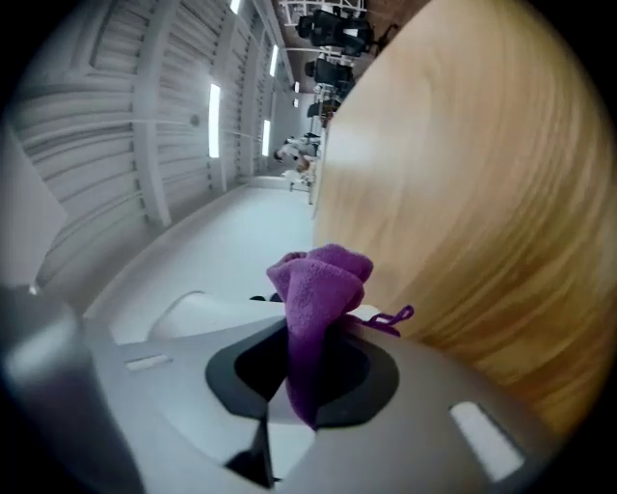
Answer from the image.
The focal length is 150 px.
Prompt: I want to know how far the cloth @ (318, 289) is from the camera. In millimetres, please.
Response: It's 85 mm away.

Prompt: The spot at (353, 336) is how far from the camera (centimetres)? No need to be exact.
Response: Depth: 7 cm.

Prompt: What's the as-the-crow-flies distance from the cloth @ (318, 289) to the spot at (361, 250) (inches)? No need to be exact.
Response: It comes to 7 in.

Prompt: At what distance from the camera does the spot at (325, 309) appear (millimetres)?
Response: Around 82 mm.

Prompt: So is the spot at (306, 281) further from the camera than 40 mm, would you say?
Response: yes

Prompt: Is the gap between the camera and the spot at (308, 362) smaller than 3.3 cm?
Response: no

